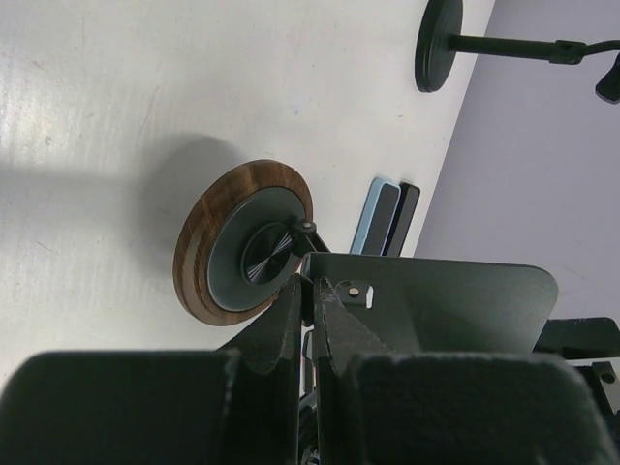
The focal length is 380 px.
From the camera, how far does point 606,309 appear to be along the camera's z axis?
61.2 cm

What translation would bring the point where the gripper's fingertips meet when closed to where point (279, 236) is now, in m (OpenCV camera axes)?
(-0.016, -0.018, 0.060)

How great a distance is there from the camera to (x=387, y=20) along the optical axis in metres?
0.337

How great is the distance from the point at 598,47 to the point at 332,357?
1.481ft

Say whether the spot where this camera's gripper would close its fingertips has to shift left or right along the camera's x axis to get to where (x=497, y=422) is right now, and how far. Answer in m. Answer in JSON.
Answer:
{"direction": "right", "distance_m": 0.017}

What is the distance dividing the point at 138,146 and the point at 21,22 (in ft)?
0.194

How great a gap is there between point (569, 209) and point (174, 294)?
2.158 feet

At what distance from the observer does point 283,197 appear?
0.201 m

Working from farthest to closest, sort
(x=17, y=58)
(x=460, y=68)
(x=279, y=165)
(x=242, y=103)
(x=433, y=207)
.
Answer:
(x=433, y=207)
(x=460, y=68)
(x=242, y=103)
(x=279, y=165)
(x=17, y=58)

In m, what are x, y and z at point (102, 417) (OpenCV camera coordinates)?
(-0.017, 0.015, 0.031)

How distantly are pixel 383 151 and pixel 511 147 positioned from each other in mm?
366

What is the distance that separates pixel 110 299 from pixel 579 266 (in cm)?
70.2

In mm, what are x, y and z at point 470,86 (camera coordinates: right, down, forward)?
(289, -277, 688)

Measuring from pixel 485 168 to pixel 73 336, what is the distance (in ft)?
2.252

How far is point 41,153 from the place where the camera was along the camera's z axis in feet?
0.461

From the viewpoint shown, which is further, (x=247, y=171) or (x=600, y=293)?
(x=600, y=293)

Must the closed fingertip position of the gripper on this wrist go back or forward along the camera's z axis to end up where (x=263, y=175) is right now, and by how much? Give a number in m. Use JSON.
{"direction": "forward", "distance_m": 0.037}

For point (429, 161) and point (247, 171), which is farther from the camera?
point (429, 161)

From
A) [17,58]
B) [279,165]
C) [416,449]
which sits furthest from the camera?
[279,165]

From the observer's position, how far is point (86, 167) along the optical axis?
0.513 ft

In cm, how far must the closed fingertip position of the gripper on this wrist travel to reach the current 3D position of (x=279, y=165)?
7.4

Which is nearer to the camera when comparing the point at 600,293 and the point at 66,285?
the point at 66,285

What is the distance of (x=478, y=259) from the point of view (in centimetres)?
70.0

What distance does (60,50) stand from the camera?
13.5 centimetres

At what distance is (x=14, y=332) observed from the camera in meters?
0.153

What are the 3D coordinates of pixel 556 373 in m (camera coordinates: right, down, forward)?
(0.021, 0.012, 0.033)

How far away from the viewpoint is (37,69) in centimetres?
13.1
